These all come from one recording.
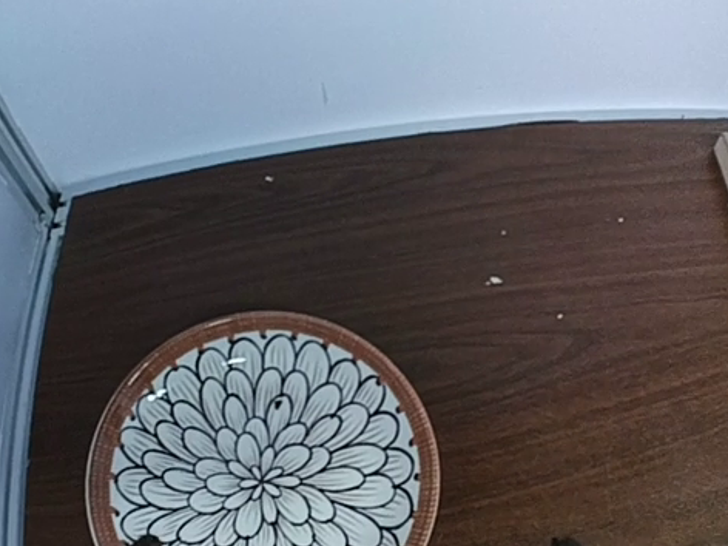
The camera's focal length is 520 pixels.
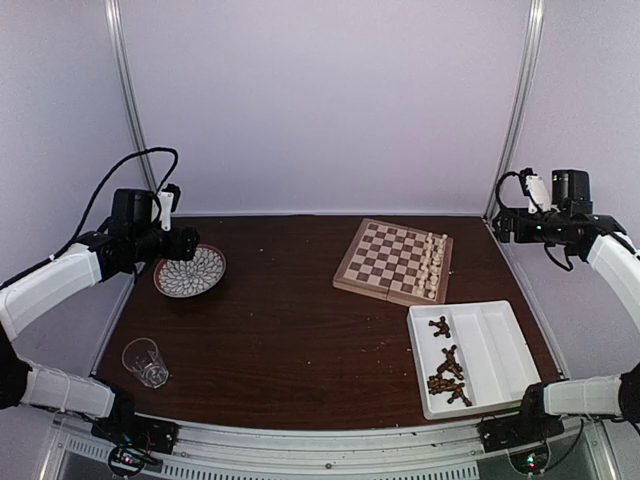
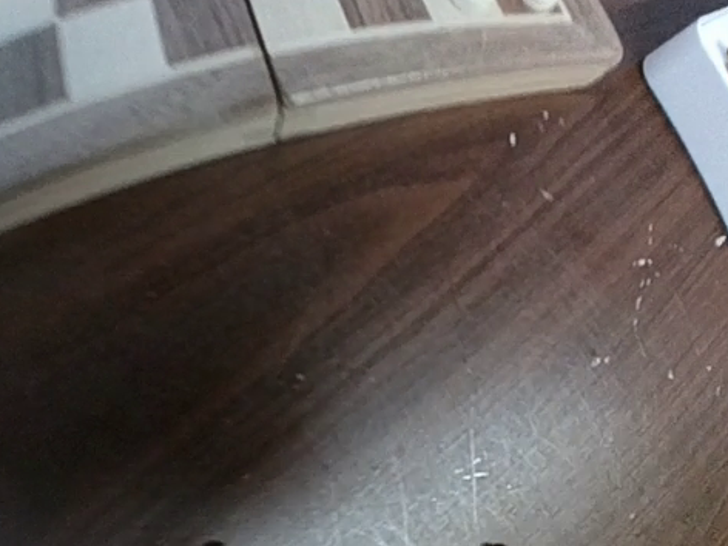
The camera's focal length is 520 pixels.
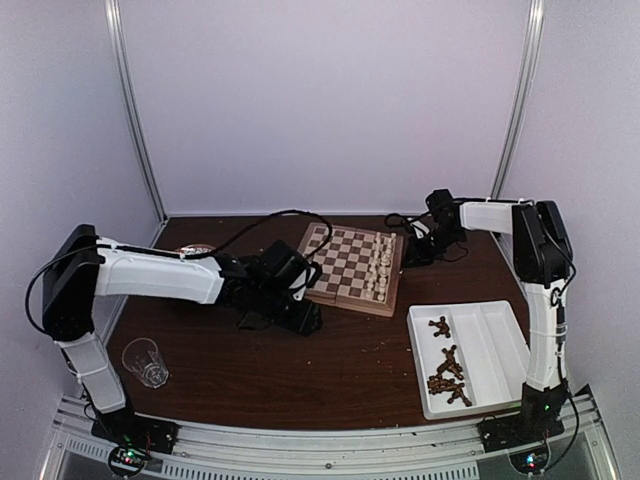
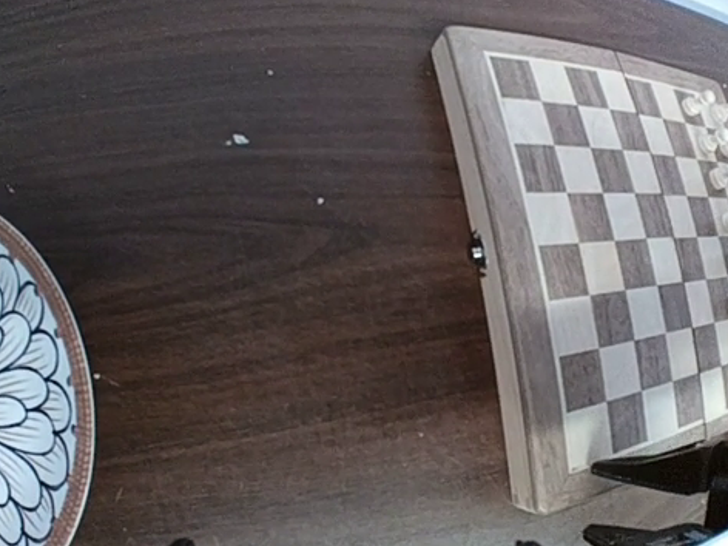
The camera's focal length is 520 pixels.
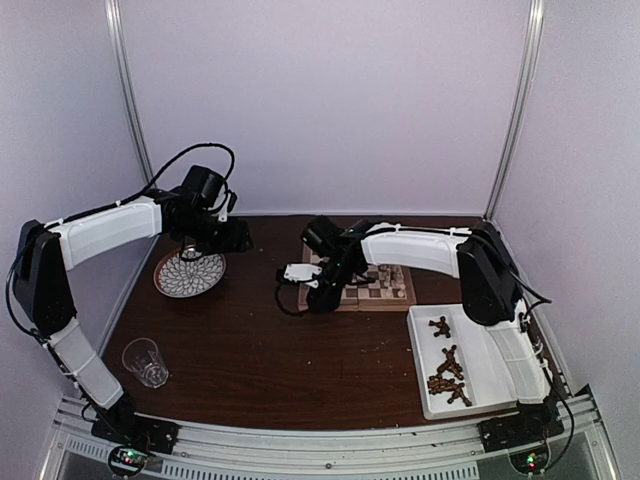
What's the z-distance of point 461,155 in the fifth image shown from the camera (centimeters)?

29.5

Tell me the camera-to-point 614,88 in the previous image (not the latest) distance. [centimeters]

32.5

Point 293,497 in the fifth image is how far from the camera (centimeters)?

23.4

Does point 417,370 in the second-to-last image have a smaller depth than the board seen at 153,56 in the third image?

No

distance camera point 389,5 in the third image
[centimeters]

15.4

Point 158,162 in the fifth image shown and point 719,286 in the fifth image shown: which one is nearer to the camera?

point 158,162 in the fifth image shown

